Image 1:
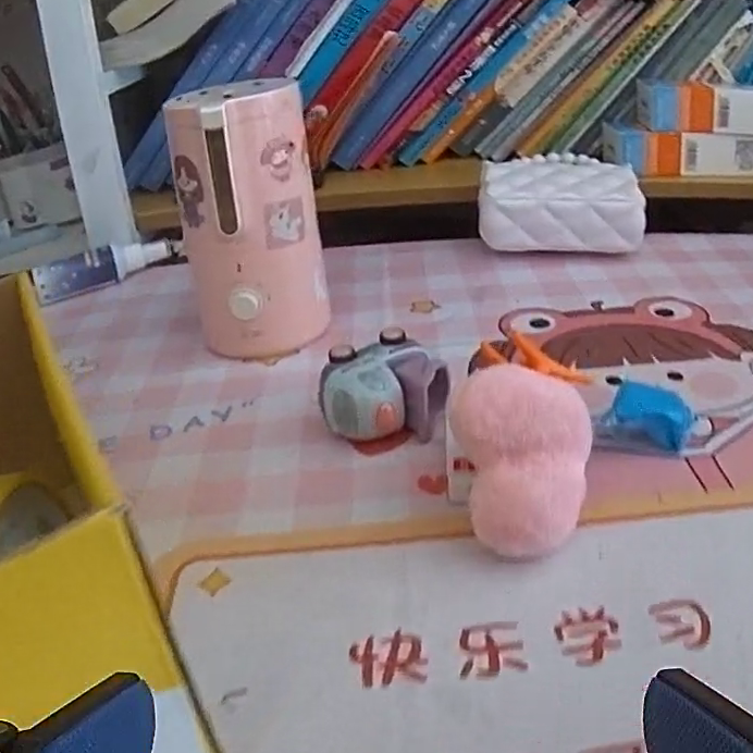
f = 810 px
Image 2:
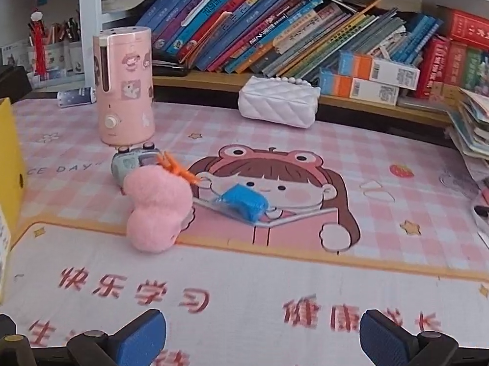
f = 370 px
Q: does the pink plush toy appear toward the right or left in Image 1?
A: Right.
